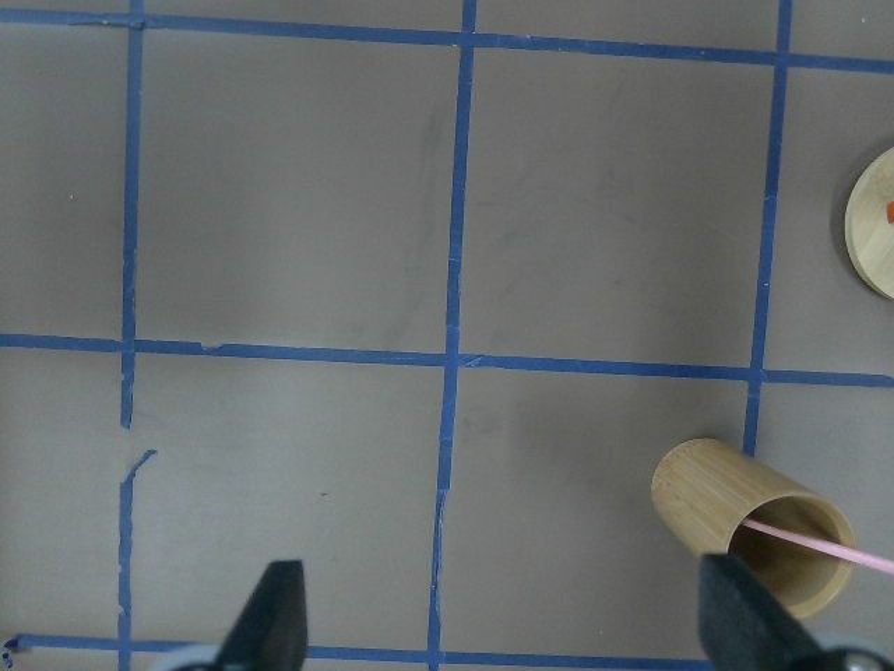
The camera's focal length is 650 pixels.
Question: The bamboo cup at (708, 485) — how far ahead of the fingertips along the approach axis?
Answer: The forward distance from the fingertips along the gripper's pointing direction to the bamboo cup at (708, 485) is 26.7 cm.

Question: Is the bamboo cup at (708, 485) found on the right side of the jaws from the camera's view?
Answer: Yes.

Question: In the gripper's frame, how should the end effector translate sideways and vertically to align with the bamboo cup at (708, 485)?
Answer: The sideways and vertical offset from the gripper's axis to the bamboo cup at (708, 485) is 16.1 cm to the right and 6.8 cm down.

